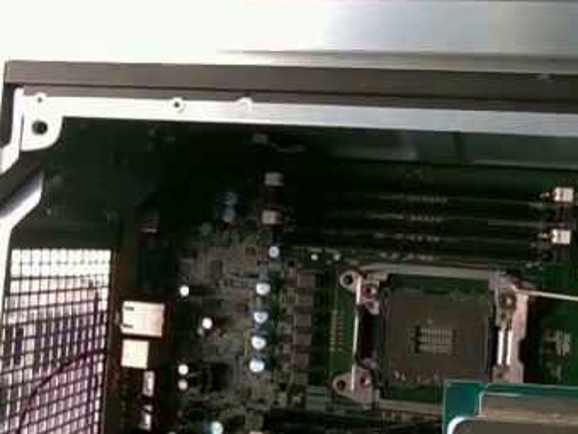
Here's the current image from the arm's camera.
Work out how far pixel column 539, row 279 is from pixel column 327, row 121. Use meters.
My estimate is 0.175 m.
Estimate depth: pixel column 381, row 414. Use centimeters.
34.7 cm.
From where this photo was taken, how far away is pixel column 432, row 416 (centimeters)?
The camera is 33.9 cm from pixel column 432, row 416.
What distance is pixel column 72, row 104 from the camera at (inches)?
Depth: 9.3 in.
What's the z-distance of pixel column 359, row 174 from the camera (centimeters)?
It's about 35.8 cm away.
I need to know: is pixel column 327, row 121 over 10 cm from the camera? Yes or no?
yes
